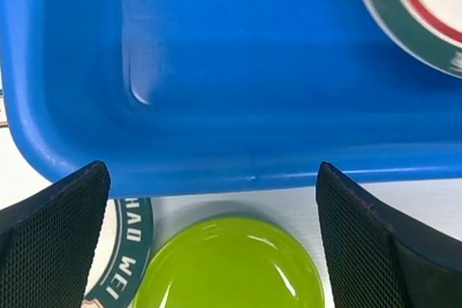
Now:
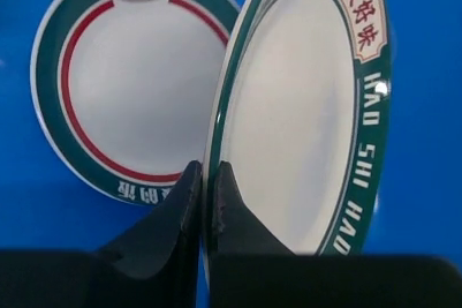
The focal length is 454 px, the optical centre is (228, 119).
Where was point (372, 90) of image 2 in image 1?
out of view
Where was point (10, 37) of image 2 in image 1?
out of view
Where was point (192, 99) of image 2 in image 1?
out of view
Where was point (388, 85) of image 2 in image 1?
out of view
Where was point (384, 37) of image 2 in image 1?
out of view
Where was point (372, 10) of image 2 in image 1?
out of view
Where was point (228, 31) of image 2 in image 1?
out of view
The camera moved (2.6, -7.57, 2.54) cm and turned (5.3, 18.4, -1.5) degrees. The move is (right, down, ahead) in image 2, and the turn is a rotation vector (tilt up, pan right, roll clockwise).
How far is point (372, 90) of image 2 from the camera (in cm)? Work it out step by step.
Same point in image 1: out of view, so can't triangulate
Depth: about 27.0 cm
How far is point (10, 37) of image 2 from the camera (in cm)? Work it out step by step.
Same point in image 1: out of view, so can't triangulate
Depth: about 32.8 cm
